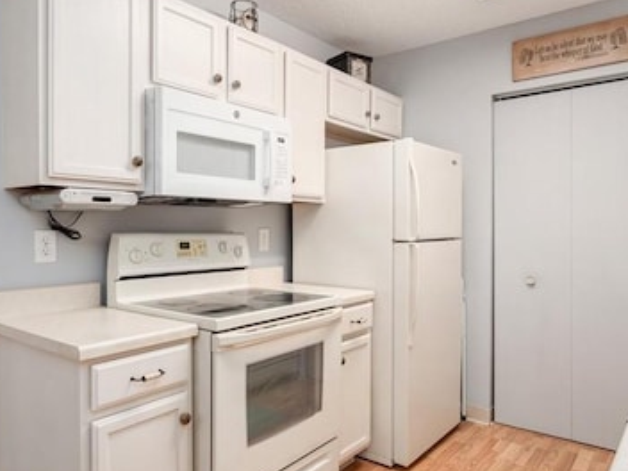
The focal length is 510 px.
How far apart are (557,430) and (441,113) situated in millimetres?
2034

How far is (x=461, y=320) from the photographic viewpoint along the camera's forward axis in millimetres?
3117

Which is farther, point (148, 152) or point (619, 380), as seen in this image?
point (619, 380)

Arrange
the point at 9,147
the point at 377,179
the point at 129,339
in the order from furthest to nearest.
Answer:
the point at 377,179, the point at 9,147, the point at 129,339

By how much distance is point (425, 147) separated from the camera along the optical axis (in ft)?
8.90

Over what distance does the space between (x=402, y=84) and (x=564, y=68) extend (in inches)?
39.2

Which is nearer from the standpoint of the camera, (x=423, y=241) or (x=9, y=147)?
(x=9, y=147)

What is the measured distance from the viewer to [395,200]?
2580mm

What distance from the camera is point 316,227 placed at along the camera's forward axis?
286 centimetres

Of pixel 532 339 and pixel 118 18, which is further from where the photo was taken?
pixel 532 339

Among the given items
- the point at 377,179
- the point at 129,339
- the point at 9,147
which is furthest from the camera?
the point at 377,179

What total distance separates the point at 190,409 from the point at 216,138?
104 cm

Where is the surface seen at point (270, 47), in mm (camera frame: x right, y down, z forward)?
(-210, -882, 2383)

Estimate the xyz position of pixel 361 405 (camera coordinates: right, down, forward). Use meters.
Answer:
(0.23, 0.85, 2.53)

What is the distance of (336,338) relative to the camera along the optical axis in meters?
2.24

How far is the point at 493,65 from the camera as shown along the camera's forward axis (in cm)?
317

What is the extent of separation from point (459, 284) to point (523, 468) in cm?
102

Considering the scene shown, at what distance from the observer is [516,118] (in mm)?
3105

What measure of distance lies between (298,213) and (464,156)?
3.79 ft

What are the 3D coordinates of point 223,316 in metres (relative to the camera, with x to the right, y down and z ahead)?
(-0.31, 0.28, 1.71)

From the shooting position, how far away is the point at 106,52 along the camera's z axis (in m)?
1.75

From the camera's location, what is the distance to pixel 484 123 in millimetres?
3198

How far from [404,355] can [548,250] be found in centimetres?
112
